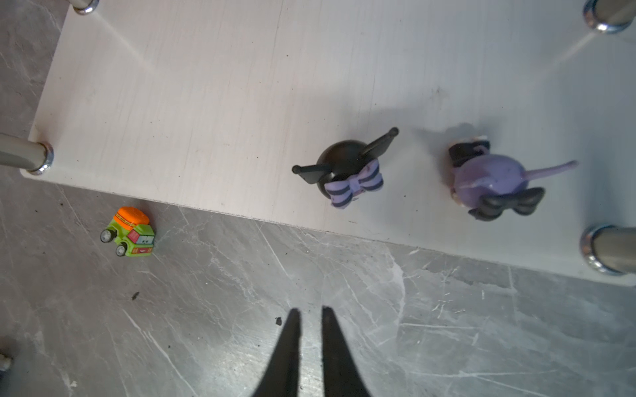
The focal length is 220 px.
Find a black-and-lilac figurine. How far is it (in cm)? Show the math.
Pixel: (345, 174)
Edges: (340, 141), (367, 191)
Span in the image = √((367 − 340)² + (191 − 141)²) = 57 px
True span ≈ 2.9 cm
Depth = focal length × true span ÷ span in the image = 220 × 2.9 ÷ 57 = 11.2 cm
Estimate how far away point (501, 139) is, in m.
0.16
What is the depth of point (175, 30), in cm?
21.1
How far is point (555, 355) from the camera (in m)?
0.19
